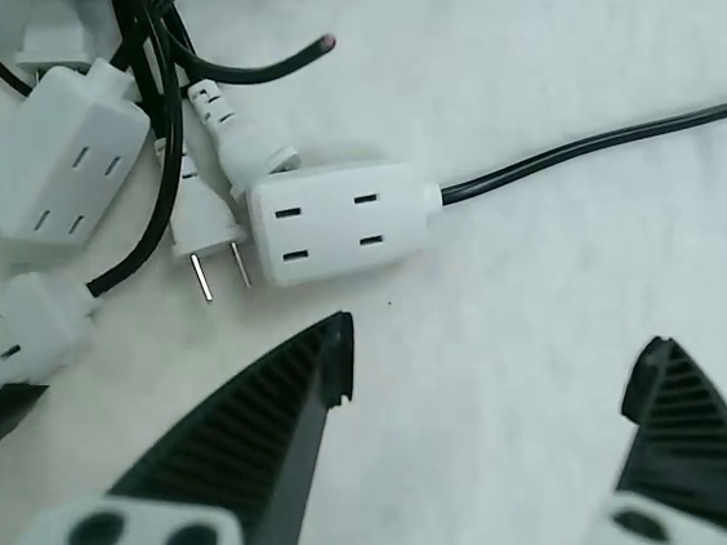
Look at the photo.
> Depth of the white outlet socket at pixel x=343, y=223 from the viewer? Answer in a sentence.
In this image, the depth of the white outlet socket at pixel x=343, y=223 is roughly 6.4 inches.
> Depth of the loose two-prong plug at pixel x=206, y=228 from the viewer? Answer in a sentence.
In this image, the depth of the loose two-prong plug at pixel x=206, y=228 is roughly 7.3 inches.
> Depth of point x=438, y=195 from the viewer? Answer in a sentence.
In this image, the depth of point x=438, y=195 is roughly 6.9 inches.
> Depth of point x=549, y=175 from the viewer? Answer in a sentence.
In this image, the depth of point x=549, y=175 is roughly 7.2 inches.
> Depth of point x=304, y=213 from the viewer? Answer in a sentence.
In this image, the depth of point x=304, y=213 is roughly 6.3 inches.
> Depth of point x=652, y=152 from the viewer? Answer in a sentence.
In this image, the depth of point x=652, y=152 is roughly 7.1 inches.
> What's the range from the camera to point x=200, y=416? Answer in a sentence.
The distance from the camera to point x=200, y=416 is 3.9 inches.
